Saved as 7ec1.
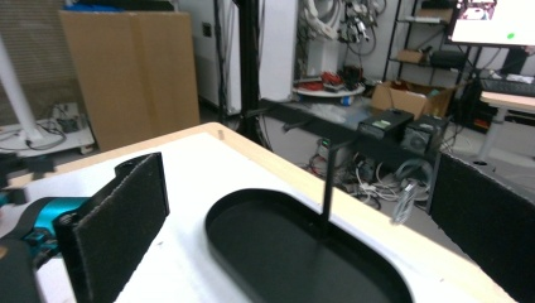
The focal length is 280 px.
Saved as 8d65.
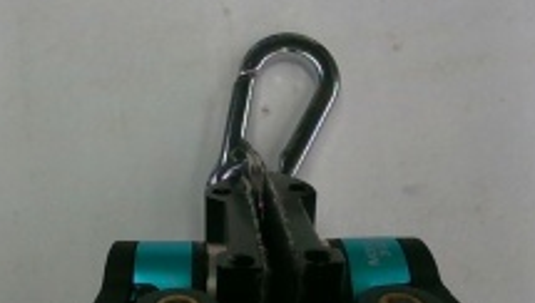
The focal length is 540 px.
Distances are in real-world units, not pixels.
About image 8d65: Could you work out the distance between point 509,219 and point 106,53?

10.2 cm

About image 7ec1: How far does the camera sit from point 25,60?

197.9 cm

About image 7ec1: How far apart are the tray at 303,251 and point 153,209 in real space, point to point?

33.3 cm

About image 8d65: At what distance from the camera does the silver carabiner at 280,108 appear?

13.1 cm

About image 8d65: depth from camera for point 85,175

12.3 cm

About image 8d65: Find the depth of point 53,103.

12.6 cm

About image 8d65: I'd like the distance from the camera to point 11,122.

12.4 cm

